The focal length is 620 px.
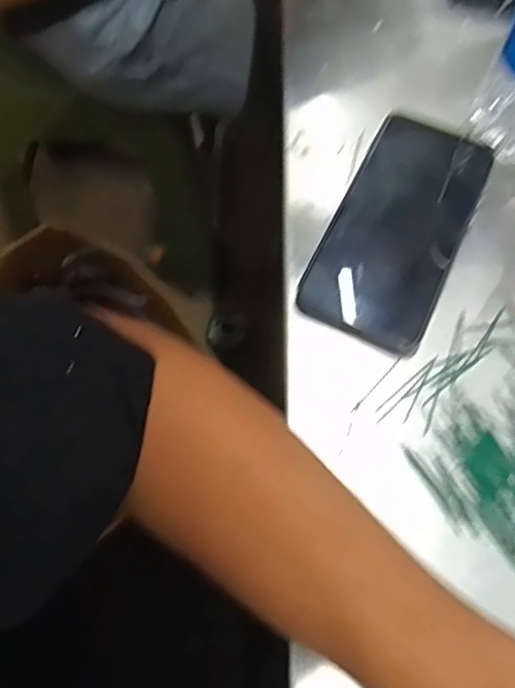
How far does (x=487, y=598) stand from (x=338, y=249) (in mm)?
206

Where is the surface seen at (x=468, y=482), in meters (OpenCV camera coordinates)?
(0.113, 0.074, 0.329)

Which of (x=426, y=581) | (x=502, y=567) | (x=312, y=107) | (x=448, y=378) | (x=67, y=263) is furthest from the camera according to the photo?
(x=67, y=263)

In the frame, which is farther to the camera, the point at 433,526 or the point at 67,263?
the point at 67,263

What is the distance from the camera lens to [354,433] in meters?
0.34

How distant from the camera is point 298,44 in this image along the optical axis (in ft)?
1.48

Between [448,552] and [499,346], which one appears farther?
[499,346]

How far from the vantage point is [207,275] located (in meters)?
1.25

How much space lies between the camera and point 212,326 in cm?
110.2

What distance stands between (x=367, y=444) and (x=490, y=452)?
0.07 meters

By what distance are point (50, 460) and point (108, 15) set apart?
53.2 cm

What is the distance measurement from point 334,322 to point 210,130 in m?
0.91

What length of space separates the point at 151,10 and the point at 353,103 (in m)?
0.37

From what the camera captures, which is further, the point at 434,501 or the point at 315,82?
the point at 315,82

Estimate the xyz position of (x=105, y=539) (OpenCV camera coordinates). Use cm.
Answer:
(-9.1, 11.7, 38.0)

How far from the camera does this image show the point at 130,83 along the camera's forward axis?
28.13 inches

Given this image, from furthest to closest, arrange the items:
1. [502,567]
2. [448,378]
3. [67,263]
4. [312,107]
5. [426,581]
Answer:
[67,263], [312,107], [448,378], [502,567], [426,581]

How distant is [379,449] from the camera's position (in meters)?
0.34

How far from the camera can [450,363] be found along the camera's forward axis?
0.35 metres

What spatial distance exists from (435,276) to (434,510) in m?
0.14

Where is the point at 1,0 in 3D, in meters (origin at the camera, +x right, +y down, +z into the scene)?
(-0.204, -0.274, 0.487)

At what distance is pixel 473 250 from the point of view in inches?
14.93

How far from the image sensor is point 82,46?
690mm
